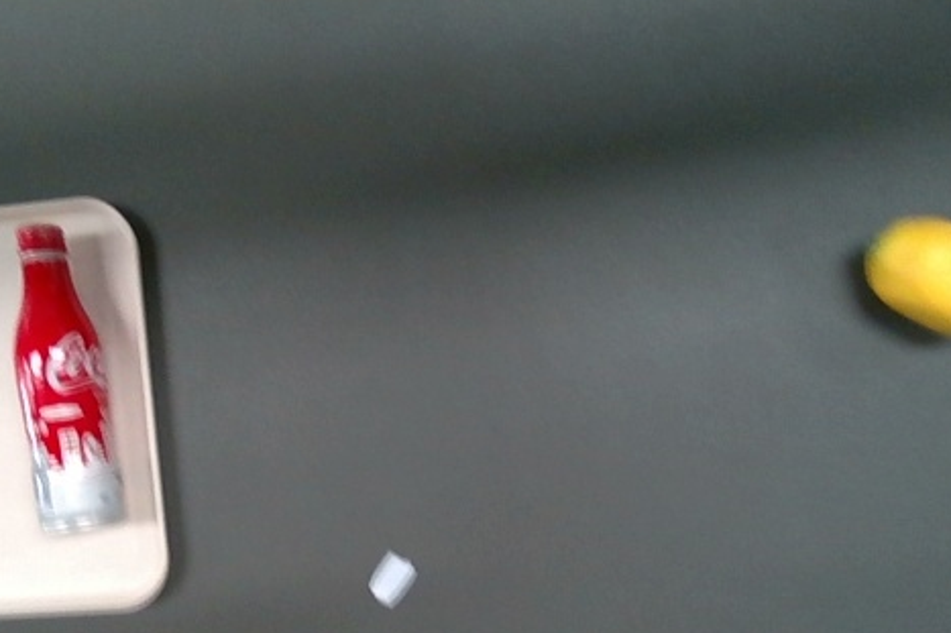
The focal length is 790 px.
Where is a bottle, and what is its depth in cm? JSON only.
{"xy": [58, 351], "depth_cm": 47.6}
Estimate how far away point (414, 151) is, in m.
0.49
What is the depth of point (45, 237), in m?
0.48
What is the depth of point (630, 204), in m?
0.49
